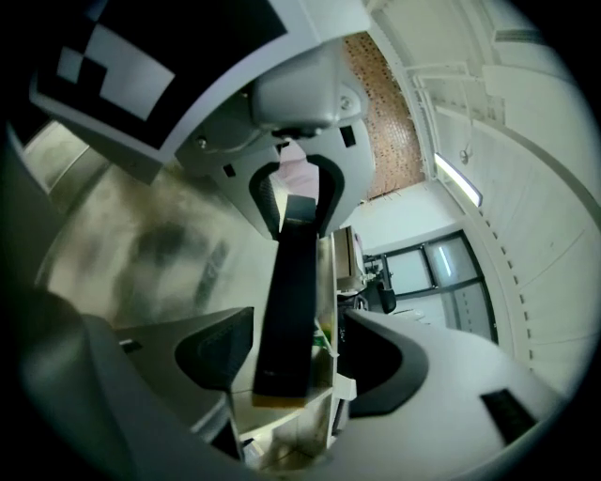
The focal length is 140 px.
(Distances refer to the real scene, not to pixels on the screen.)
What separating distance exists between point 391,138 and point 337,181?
3.167m

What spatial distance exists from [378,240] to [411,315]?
1.803 metres

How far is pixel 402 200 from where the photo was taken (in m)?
2.516

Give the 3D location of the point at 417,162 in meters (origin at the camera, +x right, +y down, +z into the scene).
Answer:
(2.414, -1.583, 2.213)

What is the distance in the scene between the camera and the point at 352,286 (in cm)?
174.4

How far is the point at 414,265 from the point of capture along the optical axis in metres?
2.148

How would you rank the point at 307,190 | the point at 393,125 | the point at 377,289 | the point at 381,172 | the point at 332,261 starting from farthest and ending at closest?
the point at 381,172
the point at 393,125
the point at 377,289
the point at 307,190
the point at 332,261

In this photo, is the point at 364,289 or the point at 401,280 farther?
the point at 401,280

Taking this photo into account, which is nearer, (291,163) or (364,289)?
(291,163)

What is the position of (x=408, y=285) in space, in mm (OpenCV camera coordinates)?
(1880, 808, 2059)

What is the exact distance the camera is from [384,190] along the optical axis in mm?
2857

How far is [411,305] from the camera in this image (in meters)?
1.865

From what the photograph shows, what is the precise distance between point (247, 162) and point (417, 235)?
111.69 inches

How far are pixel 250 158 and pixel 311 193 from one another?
1.106 feet

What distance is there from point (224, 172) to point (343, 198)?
10.6 centimetres

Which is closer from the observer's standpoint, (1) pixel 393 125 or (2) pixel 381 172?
(1) pixel 393 125

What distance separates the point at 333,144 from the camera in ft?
0.306

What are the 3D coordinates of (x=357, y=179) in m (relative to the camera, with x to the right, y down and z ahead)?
(0.049, -0.050, 0.111)

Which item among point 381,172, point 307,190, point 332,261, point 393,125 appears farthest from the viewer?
point 381,172

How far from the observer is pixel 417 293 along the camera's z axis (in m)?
1.878

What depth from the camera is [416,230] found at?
6.834ft

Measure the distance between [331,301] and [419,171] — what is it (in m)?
3.591

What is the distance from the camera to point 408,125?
70.46 inches
